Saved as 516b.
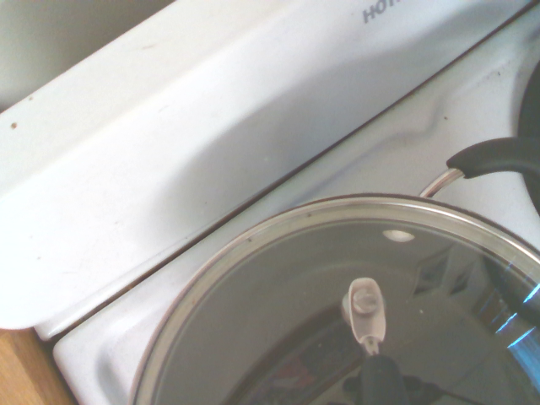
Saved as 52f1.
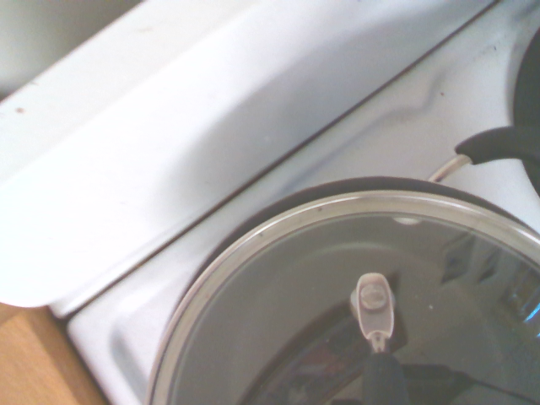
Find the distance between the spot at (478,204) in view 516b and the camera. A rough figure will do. Looks like 283 mm.
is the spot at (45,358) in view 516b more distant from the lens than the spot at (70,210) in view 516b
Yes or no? yes
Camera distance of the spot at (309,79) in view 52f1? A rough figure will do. About 247 mm.
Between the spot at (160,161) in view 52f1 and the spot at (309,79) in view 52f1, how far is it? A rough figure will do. Straight line: 81 mm.
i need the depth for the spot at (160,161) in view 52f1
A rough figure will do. Roughly 226 mm from the viewpoint.
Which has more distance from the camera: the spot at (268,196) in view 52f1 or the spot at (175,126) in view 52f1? the spot at (268,196) in view 52f1
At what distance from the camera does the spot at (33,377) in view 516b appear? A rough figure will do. I'd estimate 251 mm.
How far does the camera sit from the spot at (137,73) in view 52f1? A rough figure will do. About 198 mm from the camera.
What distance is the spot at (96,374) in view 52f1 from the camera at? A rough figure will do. 279 mm from the camera.
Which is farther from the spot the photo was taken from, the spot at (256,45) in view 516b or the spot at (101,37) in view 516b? The spot at (101,37) in view 516b is deeper.
